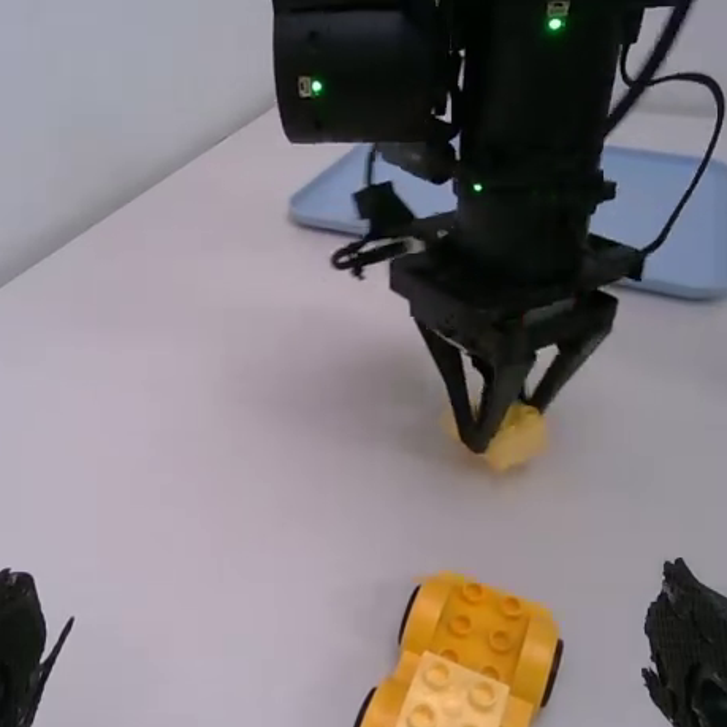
Operator check: the paler block left or right of TCP?
1. right
2. left
1
To aim at the paler block, must I shift up or down in what my camera sees?
1. down
2. up
1
tcp to the paler block along the approach axis, how far
1. 0.067 metres
2. 0.098 metres
1
